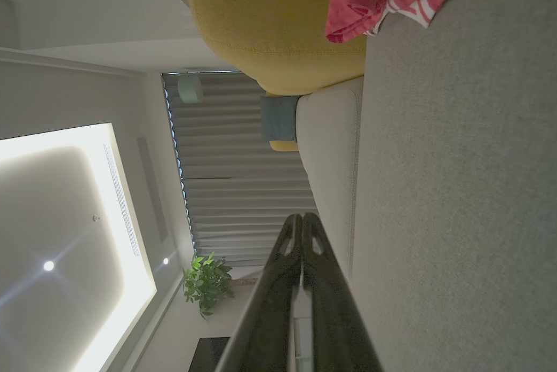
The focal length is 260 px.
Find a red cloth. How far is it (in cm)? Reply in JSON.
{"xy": [360, 5], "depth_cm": 17.7}
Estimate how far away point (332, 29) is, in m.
0.270
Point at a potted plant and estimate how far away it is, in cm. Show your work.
Location: (208, 289)
Edge pixels: (186, 298), (225, 265)
Size in the image = √((225 − 186)² + (298 − 265)²) = 51 px
True size ≈ 66.8 cm
Distance from the camera = focal length × true size ÷ size in the image = 260 × 66.8 ÷ 51 = 340.5 cm
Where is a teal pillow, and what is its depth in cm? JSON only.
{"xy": [279, 124], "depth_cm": 276.3}
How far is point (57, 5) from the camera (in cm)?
151.1
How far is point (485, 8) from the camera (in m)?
0.139
